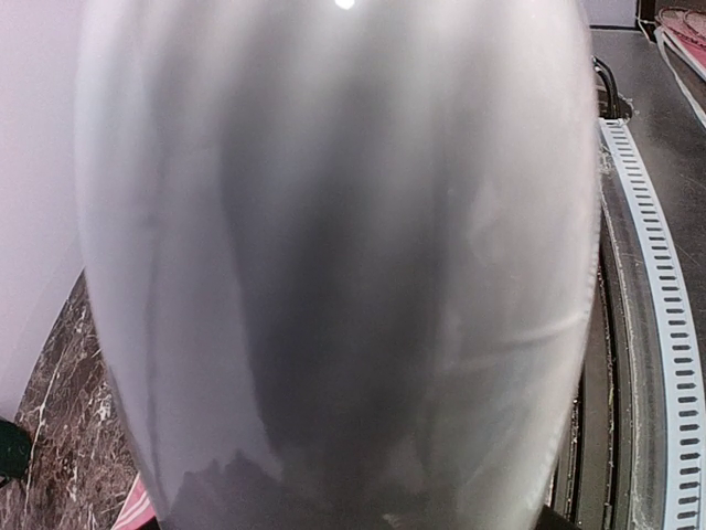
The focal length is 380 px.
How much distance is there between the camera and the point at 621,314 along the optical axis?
249mm

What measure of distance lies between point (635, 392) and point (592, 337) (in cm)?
5.8

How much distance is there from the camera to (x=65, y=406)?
391 mm

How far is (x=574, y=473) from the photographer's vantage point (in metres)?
0.20

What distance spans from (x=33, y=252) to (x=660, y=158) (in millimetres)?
914

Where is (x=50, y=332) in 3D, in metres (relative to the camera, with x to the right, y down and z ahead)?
(-0.513, 0.116, 0.517)

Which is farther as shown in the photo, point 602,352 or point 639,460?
point 602,352

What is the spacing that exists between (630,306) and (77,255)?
800 mm

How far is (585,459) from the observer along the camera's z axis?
0.20 metres

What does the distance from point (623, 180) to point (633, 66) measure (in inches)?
11.66

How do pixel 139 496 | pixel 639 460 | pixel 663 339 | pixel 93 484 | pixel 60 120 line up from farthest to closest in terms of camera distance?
pixel 60 120 > pixel 93 484 > pixel 139 496 > pixel 663 339 > pixel 639 460

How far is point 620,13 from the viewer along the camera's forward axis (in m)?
0.49

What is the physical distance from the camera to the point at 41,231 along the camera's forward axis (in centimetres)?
50.8

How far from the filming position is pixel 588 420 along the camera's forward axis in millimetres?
218

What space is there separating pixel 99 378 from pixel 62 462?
0.418ft

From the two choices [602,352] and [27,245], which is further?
[27,245]

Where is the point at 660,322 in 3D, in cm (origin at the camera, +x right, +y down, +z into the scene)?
(25.7, 4.6, 23.0)

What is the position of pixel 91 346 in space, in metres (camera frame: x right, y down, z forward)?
(-0.352, 0.111, 0.439)

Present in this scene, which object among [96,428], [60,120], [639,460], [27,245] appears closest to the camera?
[639,460]

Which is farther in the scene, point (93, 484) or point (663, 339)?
point (93, 484)

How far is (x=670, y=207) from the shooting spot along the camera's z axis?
0.28m

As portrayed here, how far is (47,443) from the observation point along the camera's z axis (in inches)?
14.31

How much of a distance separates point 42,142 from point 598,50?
0.98 meters
